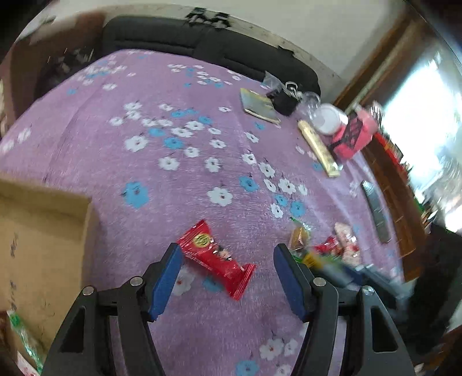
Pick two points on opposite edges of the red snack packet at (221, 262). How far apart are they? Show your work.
Actual span ≈ 6.7 cm
Edge pixels: (186, 230), (247, 285)
Span in pixels = √((247 − 186)² + (285 − 230)²) = 82 px
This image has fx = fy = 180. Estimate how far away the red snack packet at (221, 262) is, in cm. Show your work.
Distance = focal length × actual span / span in pixels = 180 × 6.7 / 82 = 14.7 cm
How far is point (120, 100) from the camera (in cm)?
20.5
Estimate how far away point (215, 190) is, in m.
0.186
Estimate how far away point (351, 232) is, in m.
0.245
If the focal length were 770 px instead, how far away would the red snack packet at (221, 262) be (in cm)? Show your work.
Distance = focal length × actual span / span in pixels = 770 × 6.7 / 82 = 62.9 cm
